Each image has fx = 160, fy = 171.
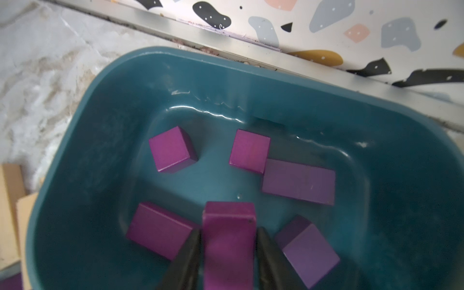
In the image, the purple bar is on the right.
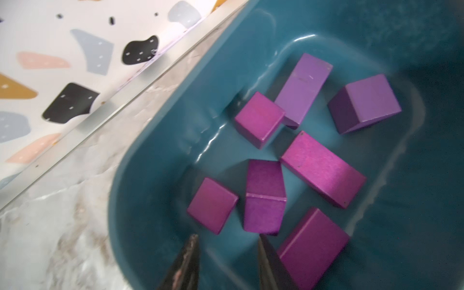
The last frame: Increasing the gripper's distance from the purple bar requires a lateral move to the left.
